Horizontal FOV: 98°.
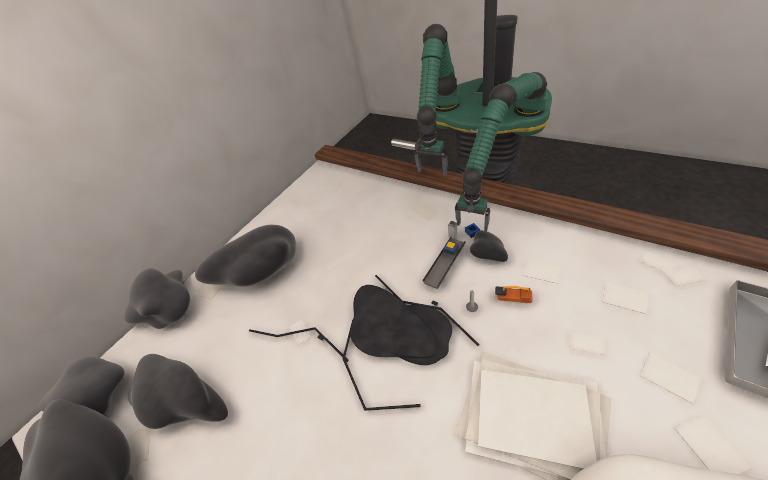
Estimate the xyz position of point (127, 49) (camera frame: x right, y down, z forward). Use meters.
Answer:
(-1.530, -1.136, 2.002)

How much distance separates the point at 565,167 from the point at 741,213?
109.2 cm

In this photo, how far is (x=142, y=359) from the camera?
1321 mm

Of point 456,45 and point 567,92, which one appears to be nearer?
point 567,92

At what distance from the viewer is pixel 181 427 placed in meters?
1.175

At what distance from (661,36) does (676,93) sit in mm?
415

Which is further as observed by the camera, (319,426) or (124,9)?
(124,9)

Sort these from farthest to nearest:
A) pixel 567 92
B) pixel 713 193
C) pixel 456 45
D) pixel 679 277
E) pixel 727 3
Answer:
pixel 456 45 > pixel 567 92 > pixel 713 193 > pixel 727 3 > pixel 679 277

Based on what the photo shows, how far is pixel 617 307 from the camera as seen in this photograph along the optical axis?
1.161 meters

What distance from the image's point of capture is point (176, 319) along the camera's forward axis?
1.430 m

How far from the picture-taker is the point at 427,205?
1689mm

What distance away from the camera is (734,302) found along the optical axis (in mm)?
1061

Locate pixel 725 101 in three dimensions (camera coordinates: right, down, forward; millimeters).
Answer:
(2269, -920, 2231)

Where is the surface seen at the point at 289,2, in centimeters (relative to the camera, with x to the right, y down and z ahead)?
(-77.9, -195.8, 276.8)

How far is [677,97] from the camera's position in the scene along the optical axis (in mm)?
2354

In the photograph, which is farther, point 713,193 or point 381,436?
point 713,193

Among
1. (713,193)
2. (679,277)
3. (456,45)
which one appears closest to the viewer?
(679,277)

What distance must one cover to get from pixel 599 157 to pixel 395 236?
218.3cm

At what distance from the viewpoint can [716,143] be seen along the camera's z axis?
241.5 centimetres

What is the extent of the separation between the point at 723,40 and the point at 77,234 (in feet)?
13.534

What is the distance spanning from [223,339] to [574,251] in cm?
147.3

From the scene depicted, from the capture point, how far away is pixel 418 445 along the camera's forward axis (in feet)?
3.284

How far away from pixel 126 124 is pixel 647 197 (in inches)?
138.93
